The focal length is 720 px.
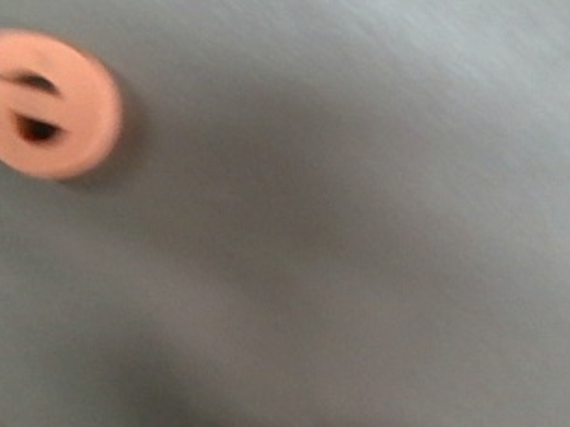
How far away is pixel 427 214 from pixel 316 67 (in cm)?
3.6

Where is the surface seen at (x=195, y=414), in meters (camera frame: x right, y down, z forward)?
(-0.019, 0.043, 0.152)

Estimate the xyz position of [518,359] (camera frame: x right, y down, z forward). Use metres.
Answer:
(0.049, 0.031, 0.147)

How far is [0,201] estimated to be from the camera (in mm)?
146

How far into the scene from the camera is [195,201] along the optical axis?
14.4 cm

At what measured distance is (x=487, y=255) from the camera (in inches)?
5.65

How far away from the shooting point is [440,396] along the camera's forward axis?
0.149 m

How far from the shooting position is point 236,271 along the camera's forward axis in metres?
0.147

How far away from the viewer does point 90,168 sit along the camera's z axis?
144 mm

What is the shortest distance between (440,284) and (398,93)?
39mm

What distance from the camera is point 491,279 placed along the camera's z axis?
145 millimetres

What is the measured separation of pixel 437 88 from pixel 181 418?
3.41 inches

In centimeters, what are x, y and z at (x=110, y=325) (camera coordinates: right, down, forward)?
(-3.6, 2.4, 15.0)

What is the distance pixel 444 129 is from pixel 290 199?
0.033m

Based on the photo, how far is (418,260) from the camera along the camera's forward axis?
14.5cm

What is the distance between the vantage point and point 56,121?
5.37 inches

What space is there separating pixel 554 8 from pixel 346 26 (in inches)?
1.53

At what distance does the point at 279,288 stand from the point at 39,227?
0.050 meters
